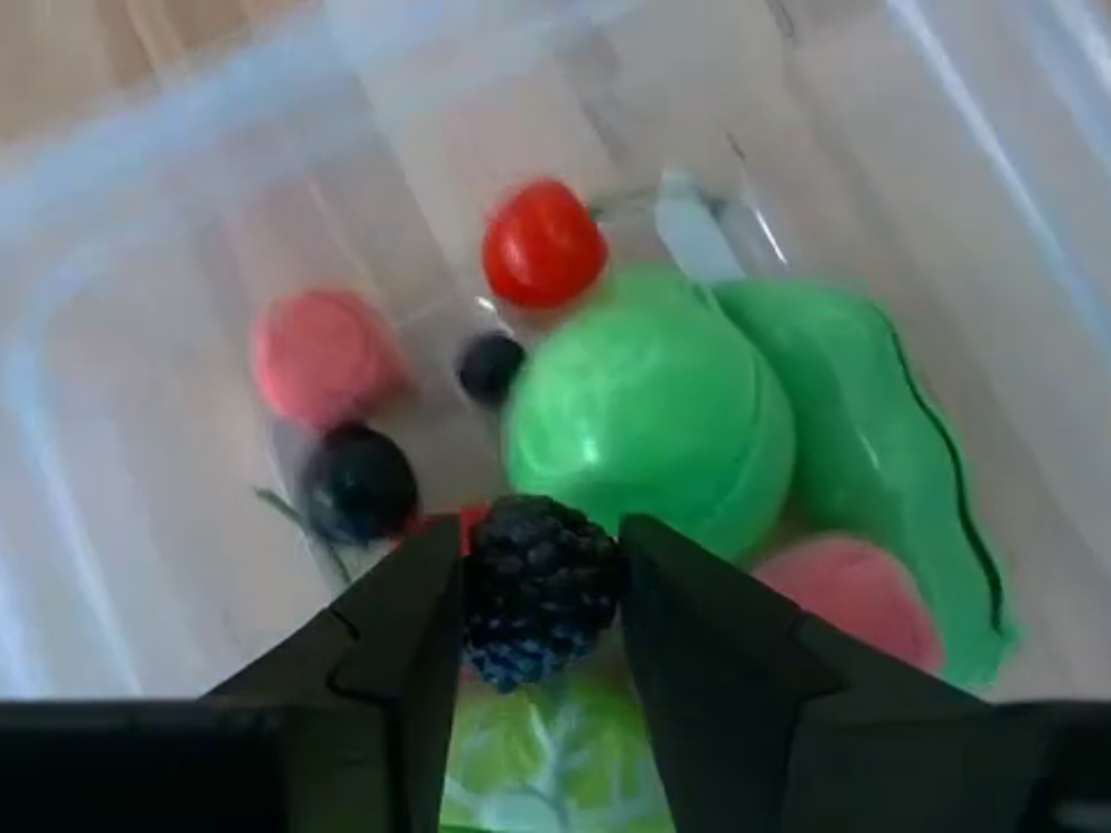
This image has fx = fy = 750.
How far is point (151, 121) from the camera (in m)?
0.174
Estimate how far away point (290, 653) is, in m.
0.065
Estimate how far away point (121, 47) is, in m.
0.176
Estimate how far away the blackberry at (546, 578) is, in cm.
9.5
